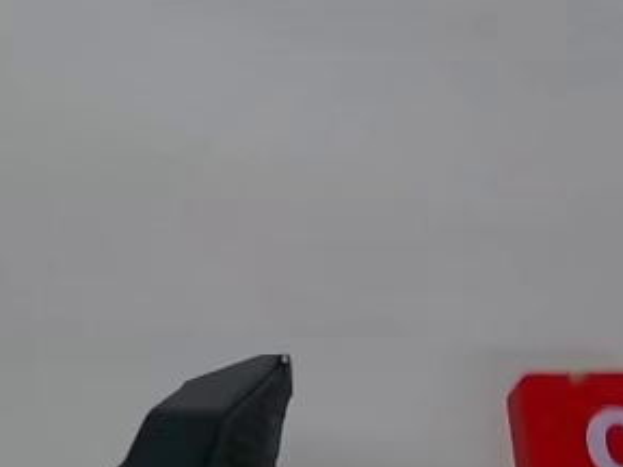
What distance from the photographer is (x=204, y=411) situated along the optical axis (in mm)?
79

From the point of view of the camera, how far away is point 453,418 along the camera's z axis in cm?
16.0

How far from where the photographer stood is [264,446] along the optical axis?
3.50 inches

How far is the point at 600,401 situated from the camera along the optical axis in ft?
0.509

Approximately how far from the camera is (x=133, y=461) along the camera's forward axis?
0.074 meters

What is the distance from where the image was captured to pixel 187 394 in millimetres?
85

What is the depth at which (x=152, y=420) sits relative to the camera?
7.8 cm
